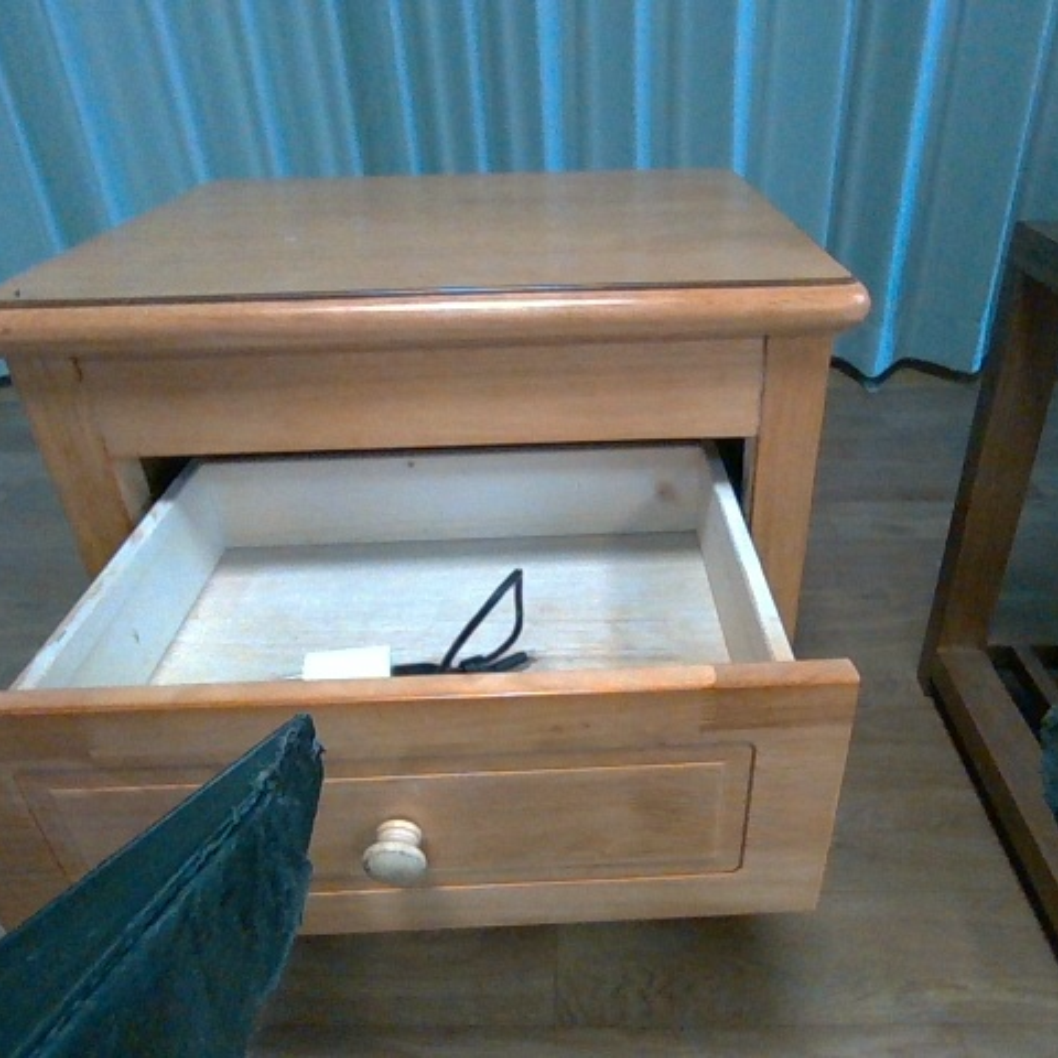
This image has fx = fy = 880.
The true width of the round pale knob at (395, 860) is 2.2 cm.
The round pale knob at (395, 860) lies at roughly 34.0 cm from the camera.
